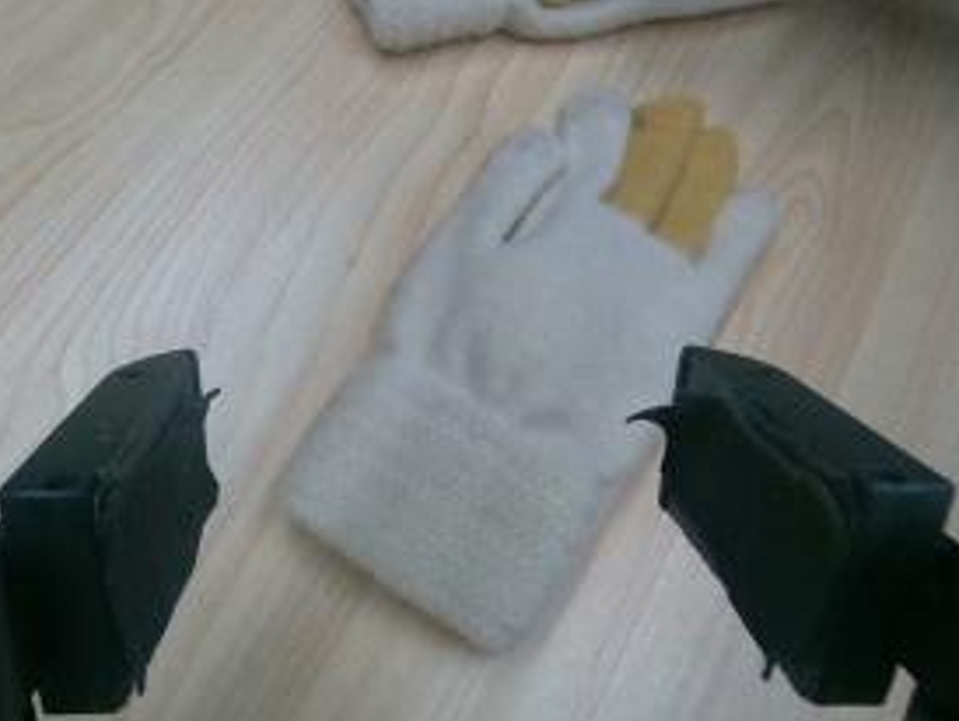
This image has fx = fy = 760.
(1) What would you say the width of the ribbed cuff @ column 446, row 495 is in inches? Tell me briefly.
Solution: 2.1 inches, roughly.
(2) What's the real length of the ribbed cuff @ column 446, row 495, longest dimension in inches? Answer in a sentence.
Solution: I'd put the ribbed cuff @ column 446, row 495 at 3.0 inches.
